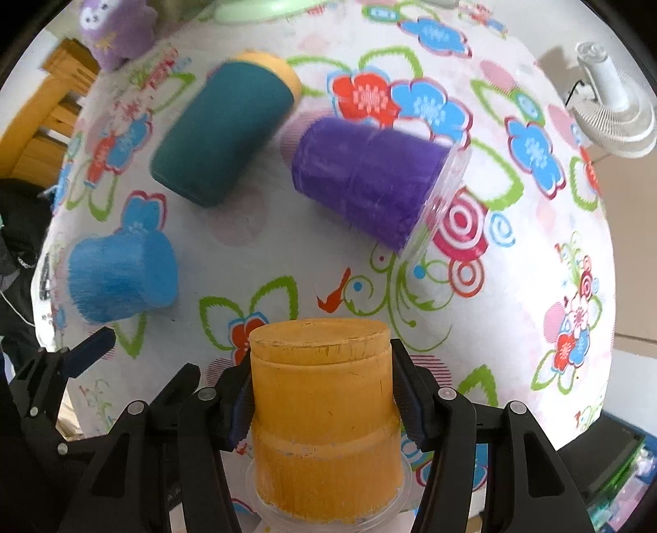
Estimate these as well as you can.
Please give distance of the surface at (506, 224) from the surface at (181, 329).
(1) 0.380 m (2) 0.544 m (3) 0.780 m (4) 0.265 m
4
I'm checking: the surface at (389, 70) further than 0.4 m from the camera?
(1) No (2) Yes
1
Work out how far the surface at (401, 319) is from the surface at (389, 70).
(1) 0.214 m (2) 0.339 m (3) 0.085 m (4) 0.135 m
1
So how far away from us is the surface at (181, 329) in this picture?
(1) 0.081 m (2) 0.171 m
2
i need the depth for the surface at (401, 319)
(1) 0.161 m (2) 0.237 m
1
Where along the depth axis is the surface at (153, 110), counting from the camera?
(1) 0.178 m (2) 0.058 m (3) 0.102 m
1
